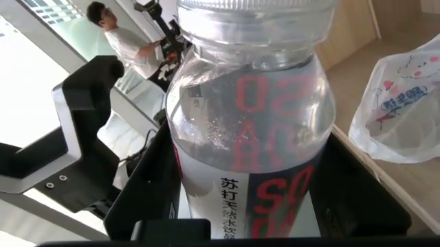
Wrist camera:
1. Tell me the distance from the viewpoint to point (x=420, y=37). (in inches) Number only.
28.3
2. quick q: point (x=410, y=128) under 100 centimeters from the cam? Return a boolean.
true
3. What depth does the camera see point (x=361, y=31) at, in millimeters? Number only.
771
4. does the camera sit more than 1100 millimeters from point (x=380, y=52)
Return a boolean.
false
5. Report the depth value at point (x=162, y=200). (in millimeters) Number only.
76
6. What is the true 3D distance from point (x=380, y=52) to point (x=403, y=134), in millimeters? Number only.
391
